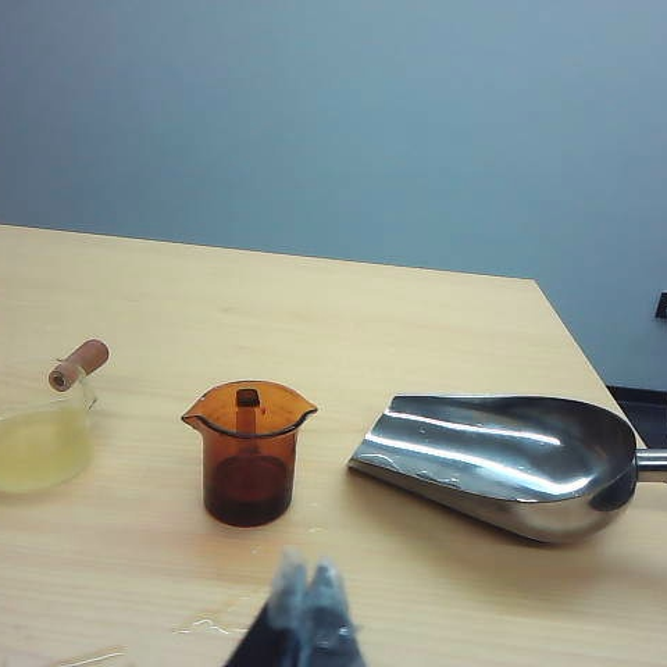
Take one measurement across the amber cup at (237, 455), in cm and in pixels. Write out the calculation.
Physical size ≈ 7.8 cm
Opposite edges: (219, 521), (258, 382)
Apparent size = √((258 − 219)² + (521 − 382)²) = 144 px
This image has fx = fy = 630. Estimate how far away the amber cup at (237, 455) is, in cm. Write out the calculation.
Distance from the camera = focal length × physical size ÷ apparent size = 630 × 7.8 ÷ 144 = 34.1 cm
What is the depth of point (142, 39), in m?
1.58
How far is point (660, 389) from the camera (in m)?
2.11
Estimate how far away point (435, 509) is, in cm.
37.3
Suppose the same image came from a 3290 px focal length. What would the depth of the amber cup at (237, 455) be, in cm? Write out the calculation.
Distance from the camera = focal length × physical size ÷ apparent size = 3290 × 7.8 ÷ 144 = 178.2 cm
